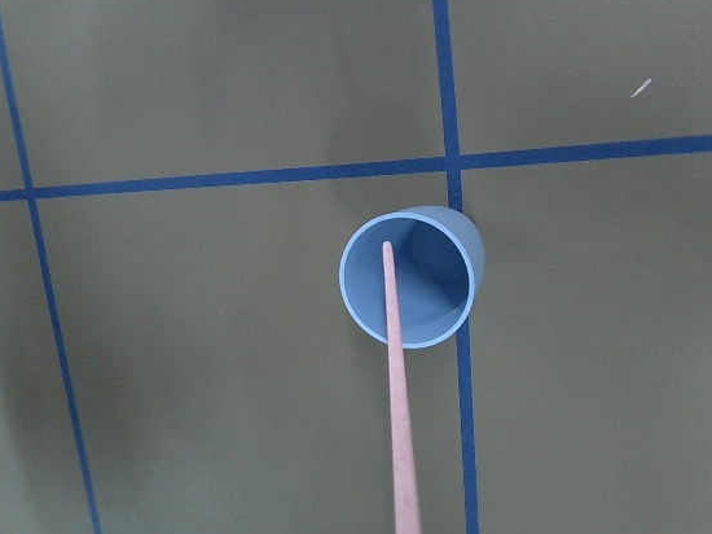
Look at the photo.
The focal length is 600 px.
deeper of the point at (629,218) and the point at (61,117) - the point at (61,117)
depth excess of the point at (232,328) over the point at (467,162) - 10.3cm
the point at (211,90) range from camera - 47.1cm
